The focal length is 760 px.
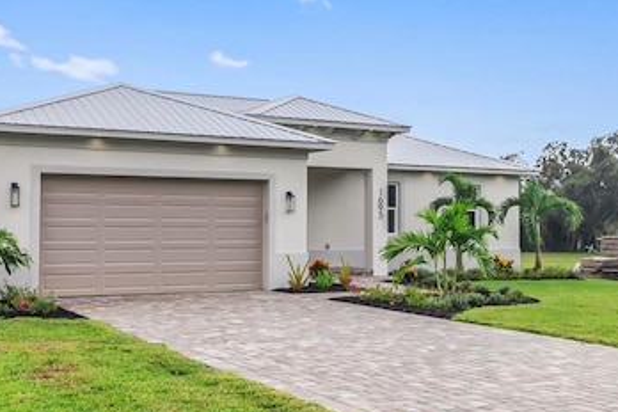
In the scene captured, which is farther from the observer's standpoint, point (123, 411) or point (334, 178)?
point (334, 178)

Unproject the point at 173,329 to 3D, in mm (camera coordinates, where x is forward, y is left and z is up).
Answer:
(9883, 1743, -1598)

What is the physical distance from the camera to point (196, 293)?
48.5ft

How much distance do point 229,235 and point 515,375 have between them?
9253 mm

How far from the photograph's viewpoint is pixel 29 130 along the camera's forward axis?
13464 millimetres

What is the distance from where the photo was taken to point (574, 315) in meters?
11.4

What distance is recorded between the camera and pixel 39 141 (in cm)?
1384

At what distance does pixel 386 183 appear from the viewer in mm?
19436

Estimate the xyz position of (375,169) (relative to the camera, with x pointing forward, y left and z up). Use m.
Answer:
(19.18, -1.71, 0.92)

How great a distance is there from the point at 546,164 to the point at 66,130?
49675mm

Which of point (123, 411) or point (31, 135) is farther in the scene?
point (31, 135)

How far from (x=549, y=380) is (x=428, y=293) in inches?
282

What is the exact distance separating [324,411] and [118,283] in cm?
978

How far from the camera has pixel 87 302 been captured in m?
13.3

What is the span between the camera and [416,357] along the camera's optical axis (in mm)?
7791

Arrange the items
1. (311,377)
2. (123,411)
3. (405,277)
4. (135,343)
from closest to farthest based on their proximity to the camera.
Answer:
(123,411) < (311,377) < (135,343) < (405,277)

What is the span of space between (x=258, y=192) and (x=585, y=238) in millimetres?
40593

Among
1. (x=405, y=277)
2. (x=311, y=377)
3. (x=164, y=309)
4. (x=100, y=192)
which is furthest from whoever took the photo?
(x=405, y=277)

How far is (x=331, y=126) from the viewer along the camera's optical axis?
18478 mm

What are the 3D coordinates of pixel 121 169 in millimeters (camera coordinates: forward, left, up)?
(14268, 3444, 666)

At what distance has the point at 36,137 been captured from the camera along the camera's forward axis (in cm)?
1380

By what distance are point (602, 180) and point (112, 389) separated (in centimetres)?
5009

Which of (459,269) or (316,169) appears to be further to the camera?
(316,169)
